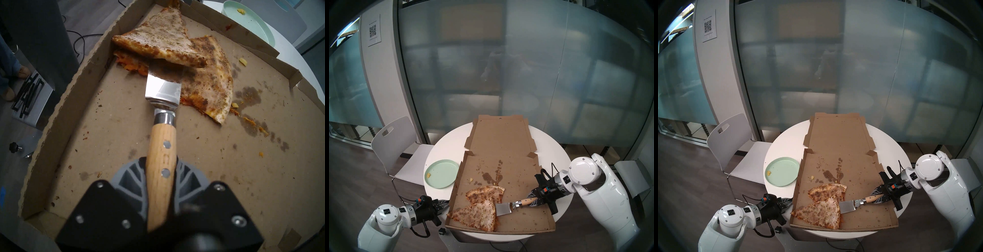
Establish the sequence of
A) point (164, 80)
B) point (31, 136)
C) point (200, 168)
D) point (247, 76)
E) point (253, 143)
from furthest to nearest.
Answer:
point (31, 136)
point (247, 76)
point (253, 143)
point (200, 168)
point (164, 80)

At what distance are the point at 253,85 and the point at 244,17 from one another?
0.260m

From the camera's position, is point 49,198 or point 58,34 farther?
point 58,34

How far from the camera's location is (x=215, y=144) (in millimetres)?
210

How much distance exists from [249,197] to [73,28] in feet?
5.175

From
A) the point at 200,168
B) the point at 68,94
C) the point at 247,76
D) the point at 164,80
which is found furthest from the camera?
the point at 247,76

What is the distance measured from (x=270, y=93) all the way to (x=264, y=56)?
9.8cm

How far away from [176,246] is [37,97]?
2.488 feet

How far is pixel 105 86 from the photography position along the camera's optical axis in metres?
0.188

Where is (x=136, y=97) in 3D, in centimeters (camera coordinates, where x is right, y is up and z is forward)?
(-3.7, 4.1, 19.6)

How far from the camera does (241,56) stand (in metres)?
0.284

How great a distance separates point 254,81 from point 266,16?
849mm

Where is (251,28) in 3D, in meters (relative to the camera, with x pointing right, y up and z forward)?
(0.259, 0.280, 0.338)

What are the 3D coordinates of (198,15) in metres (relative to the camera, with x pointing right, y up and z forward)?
(0.081, 0.243, 0.271)

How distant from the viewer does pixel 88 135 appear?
16.7 cm

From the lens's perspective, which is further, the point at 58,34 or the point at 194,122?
the point at 58,34

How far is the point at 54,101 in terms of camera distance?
0.590 m

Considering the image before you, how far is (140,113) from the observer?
0.191 metres

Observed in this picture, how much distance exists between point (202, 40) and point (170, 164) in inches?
9.56

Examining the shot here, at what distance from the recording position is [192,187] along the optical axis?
83 millimetres

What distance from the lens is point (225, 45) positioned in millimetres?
279

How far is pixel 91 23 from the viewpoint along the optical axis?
1085mm

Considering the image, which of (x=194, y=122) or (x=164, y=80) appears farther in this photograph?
(x=194, y=122)
